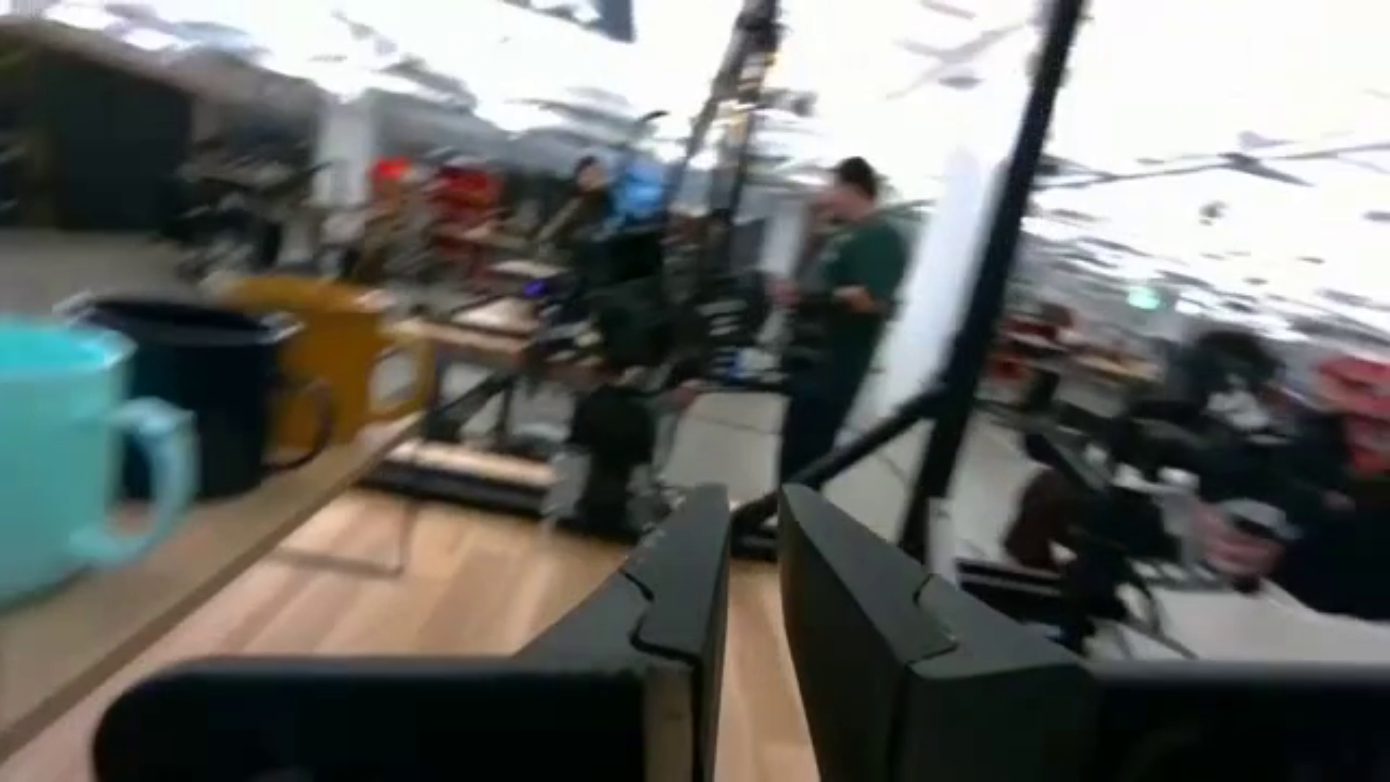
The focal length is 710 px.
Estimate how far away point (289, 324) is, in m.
0.439
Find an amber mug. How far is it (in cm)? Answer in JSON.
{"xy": [350, 350], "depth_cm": 47.0}
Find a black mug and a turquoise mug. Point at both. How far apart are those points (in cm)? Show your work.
Black mug: at (205, 366), depth: about 34.6 cm
Turquoise mug: at (70, 476), depth: about 25.6 cm
Offset in the image plane: about 4.7 cm
Depth offset = 34.6 - 25.6 = 9.0 cm
Distance = sqrt(offset in the image plane^2 + depth offset^2) = sqrt(4.7^2 + 9.0^2) = 10.2 cm
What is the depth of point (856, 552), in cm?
8.0
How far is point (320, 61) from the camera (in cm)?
473.2
